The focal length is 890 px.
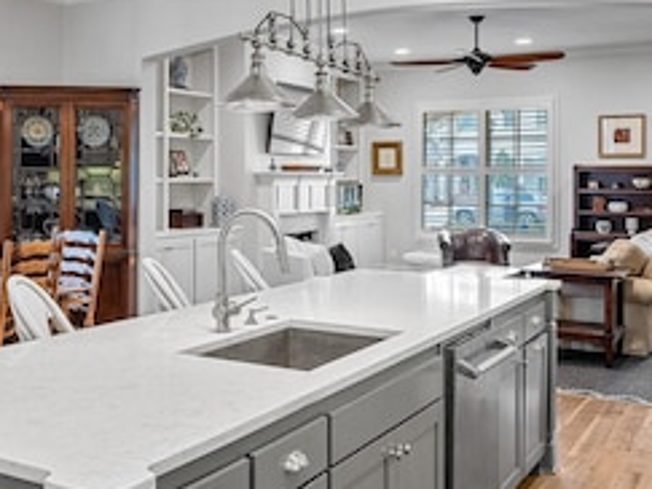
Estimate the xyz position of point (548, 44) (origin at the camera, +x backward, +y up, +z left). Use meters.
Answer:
(-10.20, 2.19, -2.34)

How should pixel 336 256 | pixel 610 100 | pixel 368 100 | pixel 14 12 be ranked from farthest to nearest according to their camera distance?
1. pixel 610 100
2. pixel 336 256
3. pixel 14 12
4. pixel 368 100

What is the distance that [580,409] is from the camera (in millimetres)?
5520

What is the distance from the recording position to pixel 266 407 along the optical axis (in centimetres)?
192

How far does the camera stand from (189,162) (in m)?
7.41

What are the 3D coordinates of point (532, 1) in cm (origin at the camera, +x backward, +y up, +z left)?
(-542, 142, -116)

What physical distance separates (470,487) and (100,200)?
4041mm

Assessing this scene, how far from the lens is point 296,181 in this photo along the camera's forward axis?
28.8 feet

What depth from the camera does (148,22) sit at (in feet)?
21.3

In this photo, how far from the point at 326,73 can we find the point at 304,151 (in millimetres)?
5719

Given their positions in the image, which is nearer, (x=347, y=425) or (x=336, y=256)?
(x=347, y=425)

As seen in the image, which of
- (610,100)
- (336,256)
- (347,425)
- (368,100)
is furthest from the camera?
(610,100)

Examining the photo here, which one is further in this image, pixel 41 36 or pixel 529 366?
pixel 41 36

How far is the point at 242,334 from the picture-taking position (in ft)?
9.33

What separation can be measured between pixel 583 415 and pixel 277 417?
12.5 feet

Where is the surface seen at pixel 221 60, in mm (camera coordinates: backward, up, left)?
(-7757, 1622, 925)

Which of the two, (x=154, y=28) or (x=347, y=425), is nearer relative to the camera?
(x=347, y=425)

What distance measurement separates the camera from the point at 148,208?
21.7 ft

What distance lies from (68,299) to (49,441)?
357 cm

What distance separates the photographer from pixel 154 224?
22.0 ft

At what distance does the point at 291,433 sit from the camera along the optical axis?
1990mm

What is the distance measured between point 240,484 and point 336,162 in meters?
8.98

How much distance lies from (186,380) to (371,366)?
48 cm
